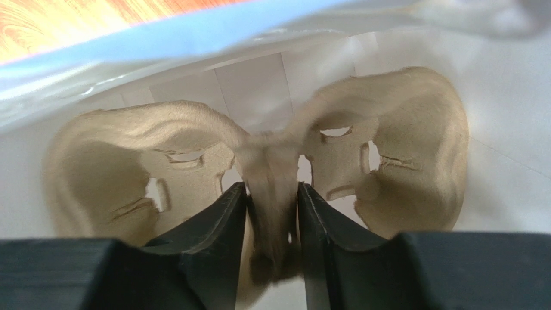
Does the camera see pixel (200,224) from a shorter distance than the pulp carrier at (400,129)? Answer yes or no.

yes

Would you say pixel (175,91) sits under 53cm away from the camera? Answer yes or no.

yes

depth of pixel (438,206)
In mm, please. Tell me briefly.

The camera sees pixel (438,206) at a depth of 157mm.

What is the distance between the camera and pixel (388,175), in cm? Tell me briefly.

The estimated depth of pixel (388,175) from the camera is 17.1cm.

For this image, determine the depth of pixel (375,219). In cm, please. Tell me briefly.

Looking through the camera, pixel (375,219) is about 16.9cm away.

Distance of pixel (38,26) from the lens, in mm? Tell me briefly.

Looking through the camera, pixel (38,26) is about 254mm away.

